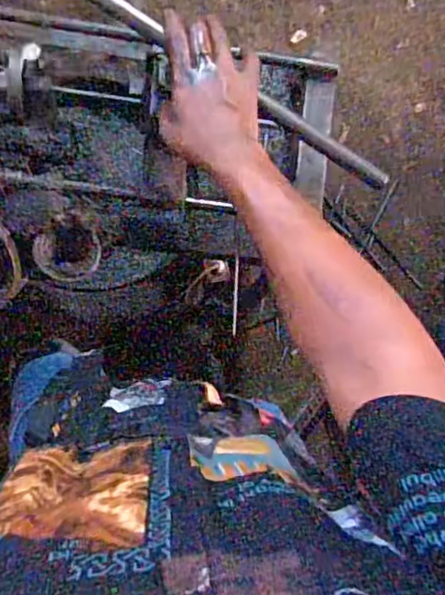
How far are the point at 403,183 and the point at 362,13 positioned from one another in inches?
18.33

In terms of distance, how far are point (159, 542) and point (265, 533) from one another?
5.4cm

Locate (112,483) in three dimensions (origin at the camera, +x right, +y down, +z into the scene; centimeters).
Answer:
(-6.9, 11.6, 34.8)

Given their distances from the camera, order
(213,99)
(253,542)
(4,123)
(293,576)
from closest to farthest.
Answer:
(293,576) < (253,542) < (213,99) < (4,123)

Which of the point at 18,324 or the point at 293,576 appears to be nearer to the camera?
the point at 293,576

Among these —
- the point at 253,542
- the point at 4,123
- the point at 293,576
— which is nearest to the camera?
the point at 293,576

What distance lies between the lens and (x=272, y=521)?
0.967 ft

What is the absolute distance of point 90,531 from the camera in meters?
0.292

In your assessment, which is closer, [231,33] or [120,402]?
[120,402]

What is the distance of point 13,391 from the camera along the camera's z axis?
702mm

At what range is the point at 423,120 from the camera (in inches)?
60.39

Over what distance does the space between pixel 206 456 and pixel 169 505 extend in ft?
0.245

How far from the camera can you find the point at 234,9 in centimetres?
147.5

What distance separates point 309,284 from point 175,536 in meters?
0.200

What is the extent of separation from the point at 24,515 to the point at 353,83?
59.30 inches

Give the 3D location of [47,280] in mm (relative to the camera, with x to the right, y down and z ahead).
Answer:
(-233, -23, 739)

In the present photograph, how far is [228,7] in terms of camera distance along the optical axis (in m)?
1.473

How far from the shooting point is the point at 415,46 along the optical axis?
1575 millimetres

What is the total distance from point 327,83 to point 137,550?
64.6 centimetres

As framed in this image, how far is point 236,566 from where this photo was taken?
0.845ft

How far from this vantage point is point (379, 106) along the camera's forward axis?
5.062 feet

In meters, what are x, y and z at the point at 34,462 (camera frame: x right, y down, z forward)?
(-0.130, 0.113, 0.383)

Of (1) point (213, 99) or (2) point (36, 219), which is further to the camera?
(2) point (36, 219)
